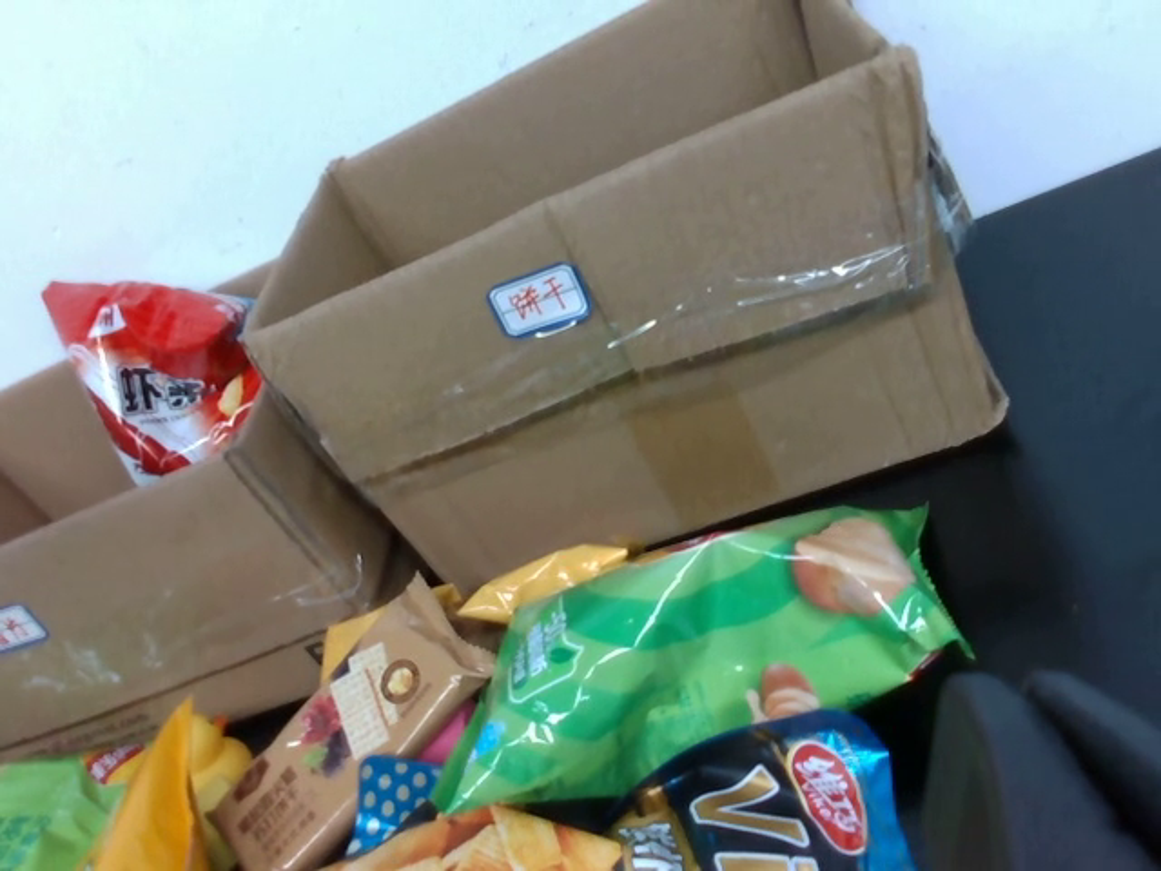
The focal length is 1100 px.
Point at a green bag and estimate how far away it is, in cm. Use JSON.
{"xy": [795, 616], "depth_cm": 36.9}
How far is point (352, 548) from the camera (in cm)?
52.8
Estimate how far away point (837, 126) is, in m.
0.380
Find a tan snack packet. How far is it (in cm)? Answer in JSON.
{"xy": [409, 672], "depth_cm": 45.5}
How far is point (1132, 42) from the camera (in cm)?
55.8
